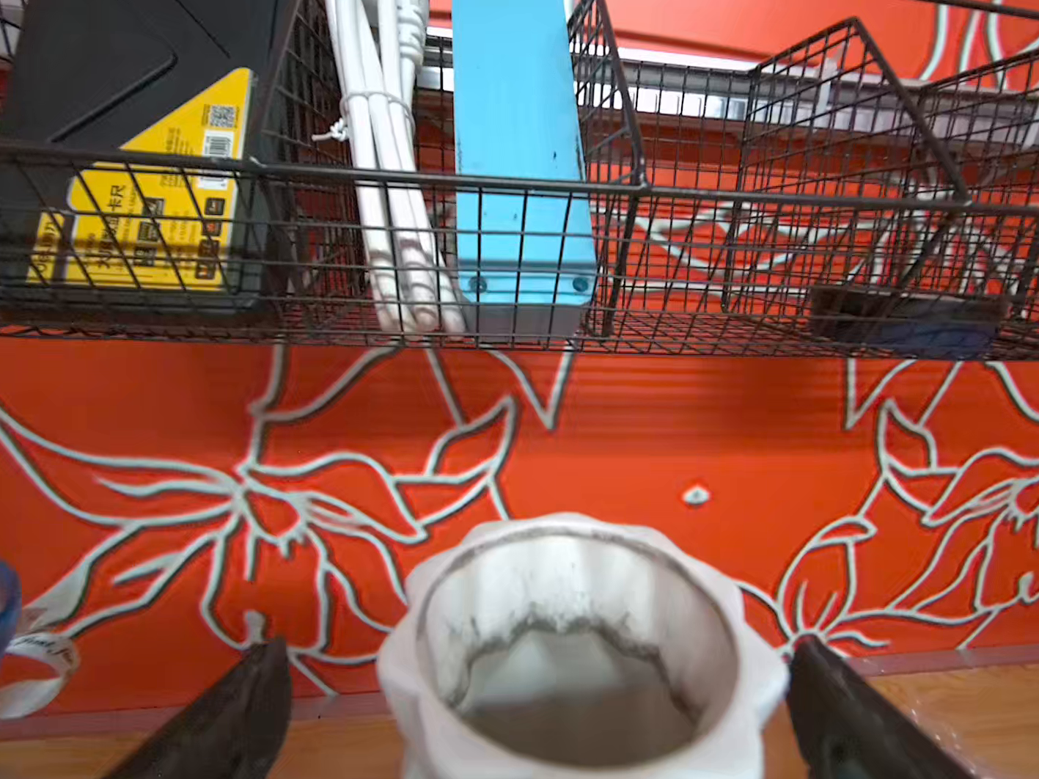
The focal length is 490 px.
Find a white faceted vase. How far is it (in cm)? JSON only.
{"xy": [584, 683], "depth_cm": 11.4}
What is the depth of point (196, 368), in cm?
30.8
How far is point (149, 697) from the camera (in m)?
0.354
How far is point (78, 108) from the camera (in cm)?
16.6
